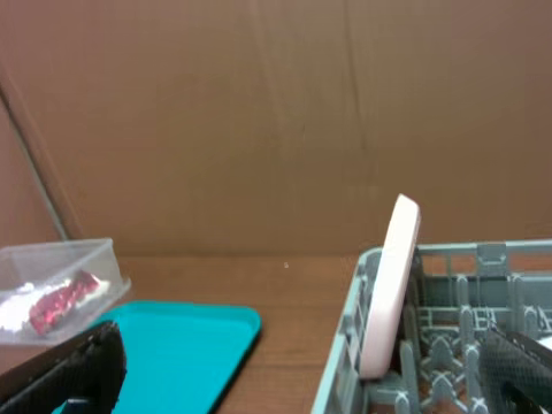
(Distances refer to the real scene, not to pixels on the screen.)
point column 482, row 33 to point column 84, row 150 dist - 82.8 centimetres
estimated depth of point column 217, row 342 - 52.7 centimetres
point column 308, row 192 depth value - 66.6 centimetres
